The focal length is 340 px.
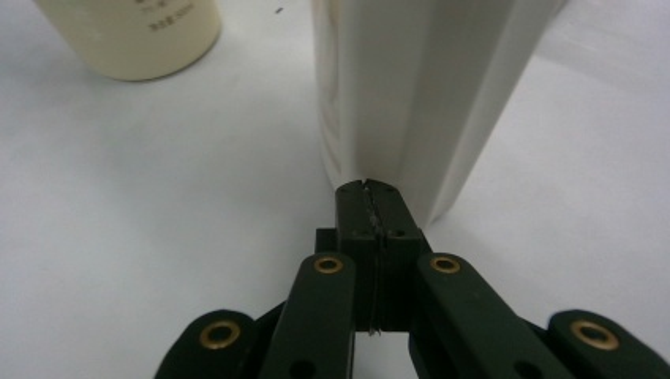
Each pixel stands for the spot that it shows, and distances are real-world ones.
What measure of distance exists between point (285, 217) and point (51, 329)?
89mm

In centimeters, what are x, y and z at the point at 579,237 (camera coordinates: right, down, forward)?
(9.2, 1.8, 12.8)

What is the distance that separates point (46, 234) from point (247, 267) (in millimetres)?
84

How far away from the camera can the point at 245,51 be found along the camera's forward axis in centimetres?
18.7

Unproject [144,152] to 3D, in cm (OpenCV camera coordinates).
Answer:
(-8.6, -1.7, 15.5)

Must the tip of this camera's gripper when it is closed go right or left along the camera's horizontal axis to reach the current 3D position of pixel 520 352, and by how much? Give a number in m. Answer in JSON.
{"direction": "right", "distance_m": 0.018}

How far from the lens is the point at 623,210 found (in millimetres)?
133

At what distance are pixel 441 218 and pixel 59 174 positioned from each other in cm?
16.5

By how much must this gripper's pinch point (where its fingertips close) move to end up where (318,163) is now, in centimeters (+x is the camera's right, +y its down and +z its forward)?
(-1.6, -1.8, 3.7)

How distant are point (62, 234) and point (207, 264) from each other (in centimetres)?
6.3

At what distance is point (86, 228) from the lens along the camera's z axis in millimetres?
137

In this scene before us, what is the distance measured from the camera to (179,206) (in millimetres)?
141

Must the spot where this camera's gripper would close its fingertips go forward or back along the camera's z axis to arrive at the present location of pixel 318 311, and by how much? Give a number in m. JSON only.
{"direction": "back", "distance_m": 0.054}

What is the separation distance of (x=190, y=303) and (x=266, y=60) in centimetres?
12.6

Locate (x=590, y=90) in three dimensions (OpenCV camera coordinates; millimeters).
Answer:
(123, -47, 164)

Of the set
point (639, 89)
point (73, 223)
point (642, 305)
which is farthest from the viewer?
point (639, 89)

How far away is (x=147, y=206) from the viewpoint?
0.141 meters

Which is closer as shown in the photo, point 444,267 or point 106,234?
point 444,267

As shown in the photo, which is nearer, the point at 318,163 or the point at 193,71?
the point at 318,163

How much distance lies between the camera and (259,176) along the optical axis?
147 millimetres

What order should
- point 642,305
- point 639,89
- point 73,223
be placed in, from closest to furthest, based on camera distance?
point 642,305 < point 73,223 < point 639,89

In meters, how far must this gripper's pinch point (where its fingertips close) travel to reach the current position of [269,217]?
0.043

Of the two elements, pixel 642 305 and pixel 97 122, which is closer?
pixel 642 305

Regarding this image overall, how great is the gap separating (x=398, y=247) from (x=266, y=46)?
154mm

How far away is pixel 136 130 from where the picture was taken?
162 millimetres

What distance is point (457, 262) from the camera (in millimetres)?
72

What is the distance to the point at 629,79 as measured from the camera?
166 millimetres
